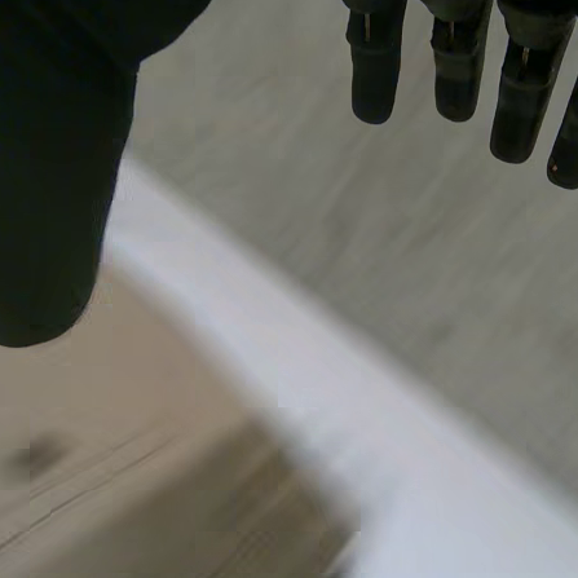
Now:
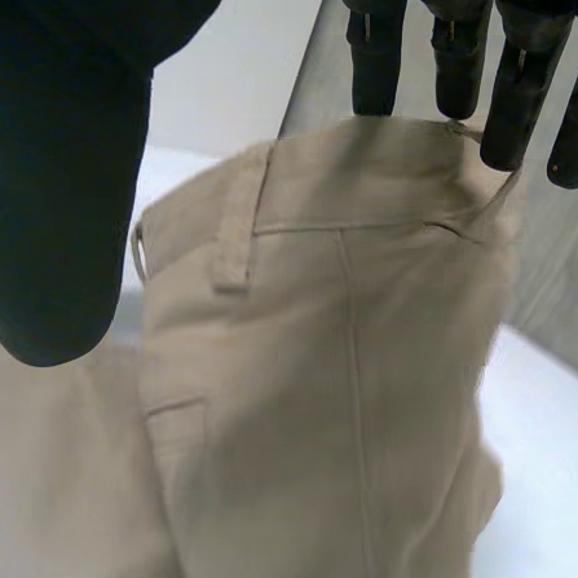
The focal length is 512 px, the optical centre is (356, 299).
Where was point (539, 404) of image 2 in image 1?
[290, 347]
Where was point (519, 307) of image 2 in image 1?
[285, 254]
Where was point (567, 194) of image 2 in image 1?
[333, 143]
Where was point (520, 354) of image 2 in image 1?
[281, 301]
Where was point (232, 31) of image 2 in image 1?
out of view
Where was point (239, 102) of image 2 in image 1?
out of view
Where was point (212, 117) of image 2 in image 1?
out of view
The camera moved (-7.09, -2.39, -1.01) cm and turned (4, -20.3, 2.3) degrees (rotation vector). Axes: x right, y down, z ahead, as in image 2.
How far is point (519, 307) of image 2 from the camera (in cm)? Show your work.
In image 1: (285, 254)
Lens distortion: small
Corrected for the turn = (285, 254) rotated by (-4, 20.3, -2.3) degrees = (468, 289)
Parallax in x = 468 - 519 = -51 px
Pixels from centre = 468 - 356 = 112 px
Depth = (focal length * move right - pixels from centre * move ahead) / parallax = (512 * (-7.09) - 112 * (-1.01)) / (-51) = (-3630.08 - (-113.12)) / (-51) = -3516.96 / (-51) = 69.0 cm
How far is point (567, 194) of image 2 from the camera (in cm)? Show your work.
In image 1: (333, 143)
Lens distortion: small
Corrected for the turn = (333, 143) rotated by (-4, 20.3, -2.3) degrees = (512, 173)
Parallax in x = 512 - 567 = -55 px
Pixels from centre = 512 - 356 = 156 px
Depth = (focal length * move right - pixels from centre * move ahead) / parallax = (512 * (-7.09) - 156 * (-1.01)) / (-55) = (-3630.08 - (-157.56)) / (-55) = -3472.52 / (-55) = 63.1 cm
